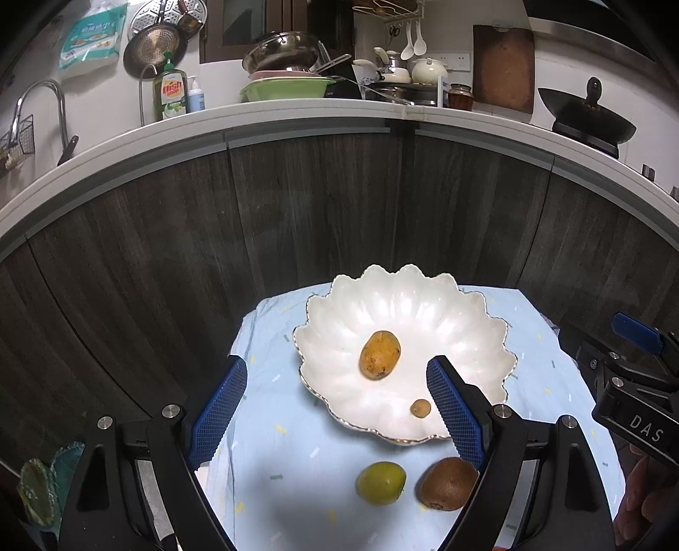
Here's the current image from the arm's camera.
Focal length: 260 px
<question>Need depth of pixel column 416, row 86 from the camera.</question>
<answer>Estimated at 77.8 cm.</answer>
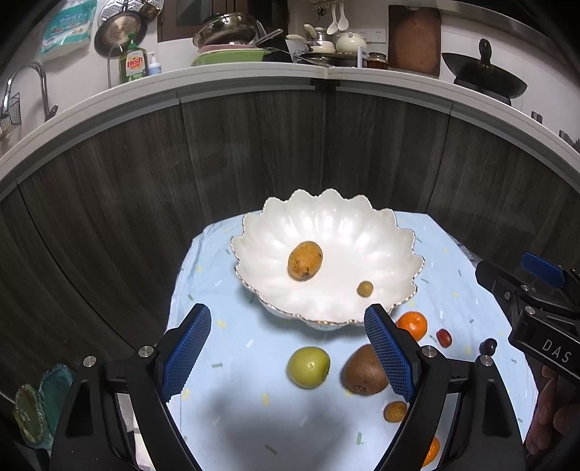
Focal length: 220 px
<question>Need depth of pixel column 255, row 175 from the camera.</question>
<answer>Estimated at 57.1 cm.</answer>
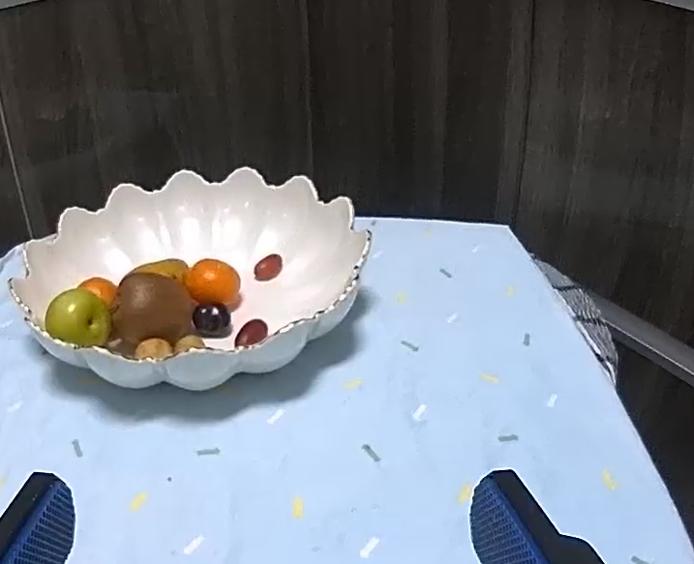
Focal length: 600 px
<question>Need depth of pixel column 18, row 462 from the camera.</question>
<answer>Estimated at 33.4 cm.</answer>
